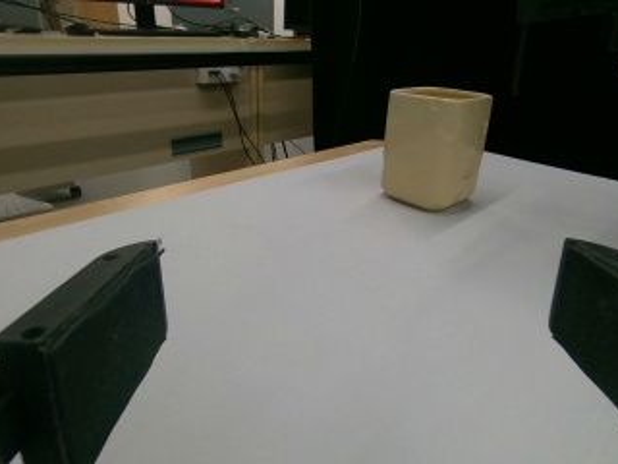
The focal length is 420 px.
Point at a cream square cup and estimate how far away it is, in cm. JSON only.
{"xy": [437, 122], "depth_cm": 37.9}
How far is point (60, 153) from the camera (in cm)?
128.1
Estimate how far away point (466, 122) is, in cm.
38.1
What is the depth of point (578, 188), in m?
0.497
